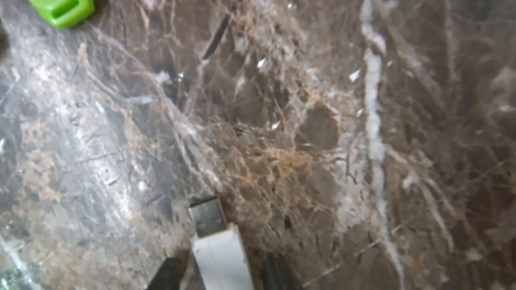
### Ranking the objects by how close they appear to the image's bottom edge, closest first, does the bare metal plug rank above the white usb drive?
no

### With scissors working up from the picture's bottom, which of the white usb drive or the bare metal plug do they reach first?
the white usb drive

